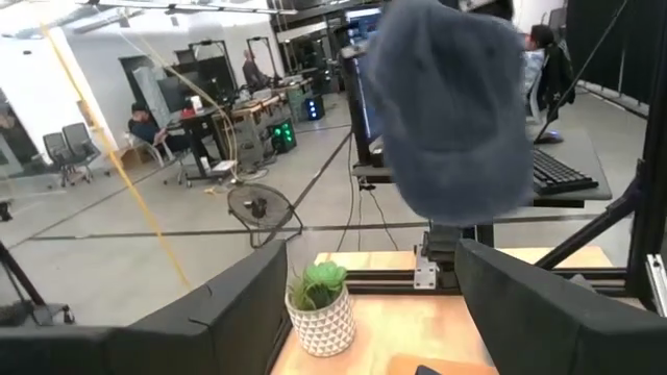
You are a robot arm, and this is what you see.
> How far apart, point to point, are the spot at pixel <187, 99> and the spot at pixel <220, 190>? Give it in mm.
About 1366 mm.
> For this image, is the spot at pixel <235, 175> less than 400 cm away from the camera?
No.
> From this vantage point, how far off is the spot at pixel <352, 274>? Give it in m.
About 0.917 m.
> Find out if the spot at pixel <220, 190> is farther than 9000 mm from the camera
No.
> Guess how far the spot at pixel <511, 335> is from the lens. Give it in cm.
About 7.7 cm.
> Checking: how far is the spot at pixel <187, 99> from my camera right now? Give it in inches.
About 183.8 in.
